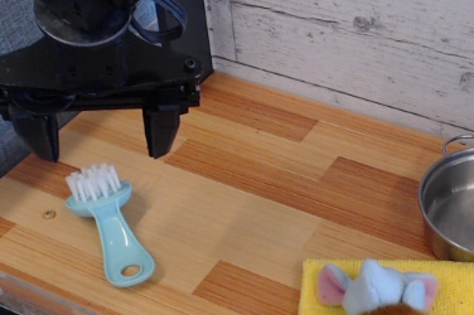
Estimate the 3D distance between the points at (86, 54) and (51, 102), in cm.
5.0
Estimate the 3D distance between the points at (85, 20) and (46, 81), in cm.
5.9
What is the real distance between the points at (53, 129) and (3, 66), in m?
0.06
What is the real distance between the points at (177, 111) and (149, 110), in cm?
1.4
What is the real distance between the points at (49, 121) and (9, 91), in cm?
3.5
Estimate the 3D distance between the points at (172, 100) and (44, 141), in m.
0.07
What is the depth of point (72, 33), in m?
0.32
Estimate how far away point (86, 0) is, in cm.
30.4
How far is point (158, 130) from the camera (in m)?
0.40
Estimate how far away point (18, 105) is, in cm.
36.8
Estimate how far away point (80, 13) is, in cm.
31.2
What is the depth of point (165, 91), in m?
0.39
